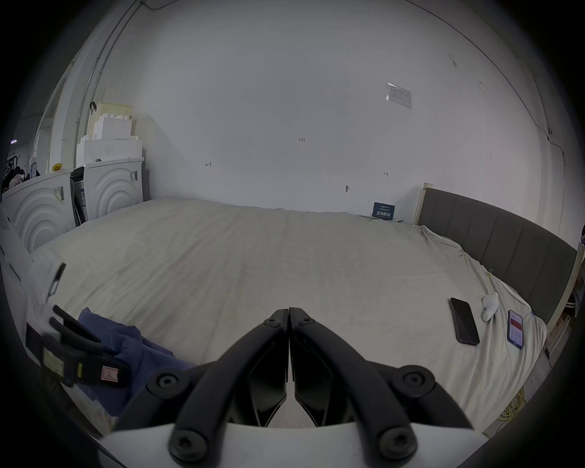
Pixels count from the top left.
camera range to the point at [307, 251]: 0.54 metres
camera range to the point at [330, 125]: 0.97 metres
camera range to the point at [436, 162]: 0.98 metres
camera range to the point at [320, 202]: 1.15 metres
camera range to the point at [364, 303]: 0.34 metres
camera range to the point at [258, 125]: 0.98 metres
